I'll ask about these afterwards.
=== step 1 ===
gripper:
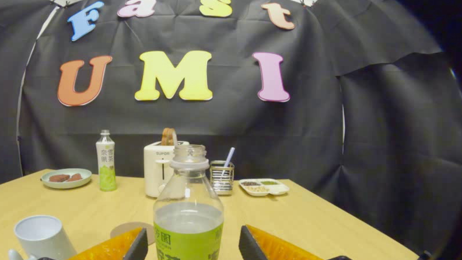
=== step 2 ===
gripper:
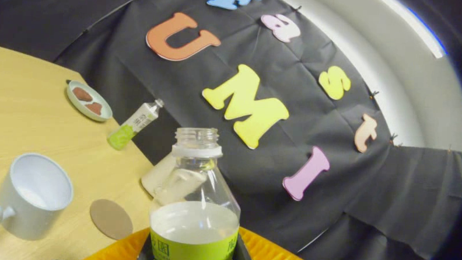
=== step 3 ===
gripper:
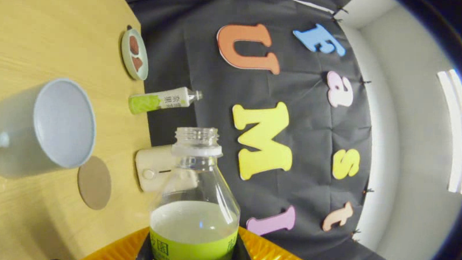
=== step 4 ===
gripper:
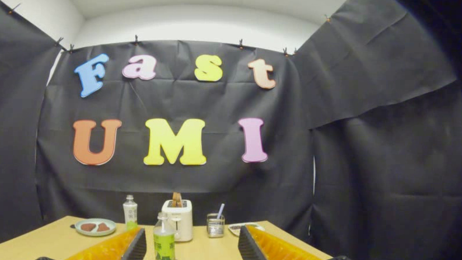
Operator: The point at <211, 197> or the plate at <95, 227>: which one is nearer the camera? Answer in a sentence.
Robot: In this photo, of the point at <211, 197> and the plate at <95, 227>, the one closer to the camera is the plate at <95, 227>.
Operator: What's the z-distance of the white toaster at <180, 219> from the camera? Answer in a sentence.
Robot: Along the camera's viewing axis, the white toaster at <180, 219> is 60cm out.
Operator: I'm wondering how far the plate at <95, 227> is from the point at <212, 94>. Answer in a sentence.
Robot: In the real scene, the point at <212, 94> and the plate at <95, 227> are separated by 104cm, point to point.
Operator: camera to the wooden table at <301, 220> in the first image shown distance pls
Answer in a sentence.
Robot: The depth of the wooden table at <301, 220> in the first image shown is 35cm.
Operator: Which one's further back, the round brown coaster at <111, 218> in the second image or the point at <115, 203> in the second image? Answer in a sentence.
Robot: Checking the round brown coaster at <111, 218> in the second image against the point at <115, 203> in the second image, the farther from the camera turns out to be the point at <115, 203> in the second image.
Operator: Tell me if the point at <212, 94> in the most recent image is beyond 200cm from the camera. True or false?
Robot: false
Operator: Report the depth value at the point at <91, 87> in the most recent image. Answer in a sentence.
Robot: The camera is separated from the point at <91, 87> in the most recent image by 93cm.
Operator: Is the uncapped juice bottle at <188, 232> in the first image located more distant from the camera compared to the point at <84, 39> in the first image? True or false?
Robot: false
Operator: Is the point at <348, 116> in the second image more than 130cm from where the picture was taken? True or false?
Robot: false
